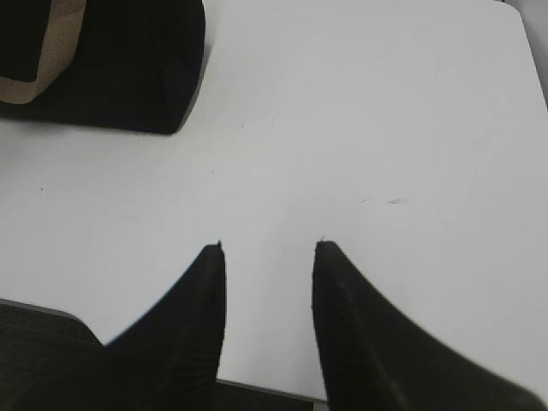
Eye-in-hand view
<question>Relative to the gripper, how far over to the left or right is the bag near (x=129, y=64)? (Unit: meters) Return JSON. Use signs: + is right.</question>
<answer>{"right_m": -0.115}</answer>
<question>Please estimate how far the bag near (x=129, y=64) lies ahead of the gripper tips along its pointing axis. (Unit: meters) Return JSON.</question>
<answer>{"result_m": 0.273}</answer>
